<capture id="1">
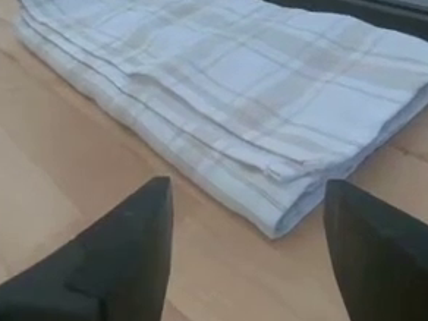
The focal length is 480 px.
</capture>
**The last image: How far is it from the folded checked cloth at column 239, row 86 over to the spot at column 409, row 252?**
Around 22.8cm.

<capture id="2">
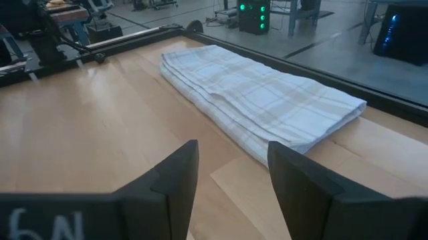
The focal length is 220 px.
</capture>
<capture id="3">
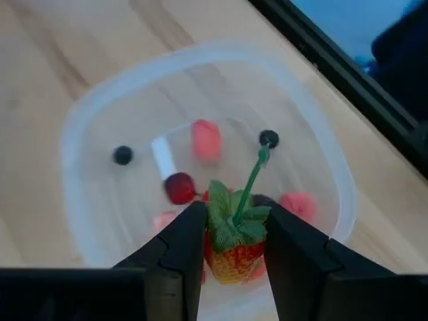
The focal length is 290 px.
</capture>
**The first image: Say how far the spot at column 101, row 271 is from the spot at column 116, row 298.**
roughly 0.4cm

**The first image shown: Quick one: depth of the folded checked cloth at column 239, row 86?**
29.2cm or so.

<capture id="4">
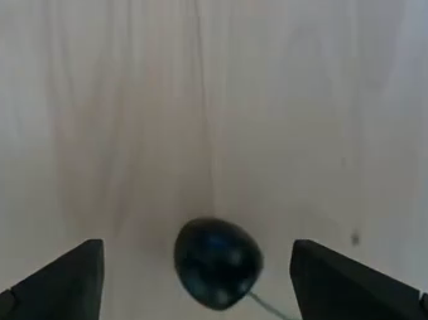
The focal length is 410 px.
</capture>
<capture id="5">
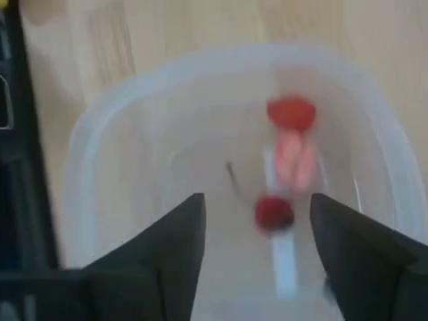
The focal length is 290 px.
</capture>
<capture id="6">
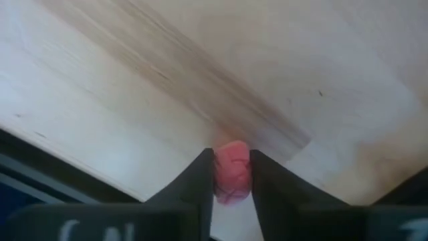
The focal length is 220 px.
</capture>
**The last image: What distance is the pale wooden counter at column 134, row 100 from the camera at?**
Maybe 10.4cm.

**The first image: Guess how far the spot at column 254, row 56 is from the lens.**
I'd estimate 31.4cm.

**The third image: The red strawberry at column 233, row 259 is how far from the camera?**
The depth is 9.3cm.

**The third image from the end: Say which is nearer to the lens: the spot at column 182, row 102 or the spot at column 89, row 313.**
The spot at column 89, row 313 is closest.

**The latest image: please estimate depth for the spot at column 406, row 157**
I'd estimate 12.2cm.

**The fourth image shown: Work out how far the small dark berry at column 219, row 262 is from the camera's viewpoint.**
The depth is 10.8cm.

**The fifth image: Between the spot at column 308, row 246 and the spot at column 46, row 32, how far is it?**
My estimate is 25.1cm.

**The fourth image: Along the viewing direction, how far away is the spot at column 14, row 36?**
Roughly 10.0cm.

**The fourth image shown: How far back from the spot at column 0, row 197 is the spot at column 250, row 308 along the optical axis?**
2.0cm, approximately.

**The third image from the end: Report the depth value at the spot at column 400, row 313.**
Approximately 6.9cm.

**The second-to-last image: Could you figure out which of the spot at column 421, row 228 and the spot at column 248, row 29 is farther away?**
The spot at column 248, row 29 is further away.

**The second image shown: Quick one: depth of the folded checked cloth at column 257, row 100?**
30.8cm from the camera.

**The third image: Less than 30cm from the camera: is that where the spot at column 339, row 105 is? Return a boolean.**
True

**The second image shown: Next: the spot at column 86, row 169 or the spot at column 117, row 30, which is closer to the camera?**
The spot at column 86, row 169 sits closer.

